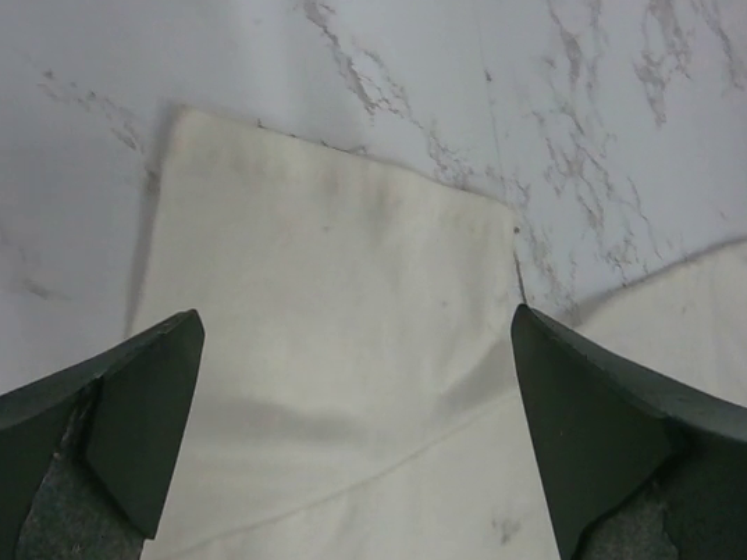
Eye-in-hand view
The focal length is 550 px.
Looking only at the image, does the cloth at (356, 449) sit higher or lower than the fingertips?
The cloth at (356, 449) is lower in the image.
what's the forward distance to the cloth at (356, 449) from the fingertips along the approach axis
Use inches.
0.4 inches from the fingertips.
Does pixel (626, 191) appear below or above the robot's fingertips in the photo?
Pixel (626, 191) appears above the robot's fingertips in the photo.
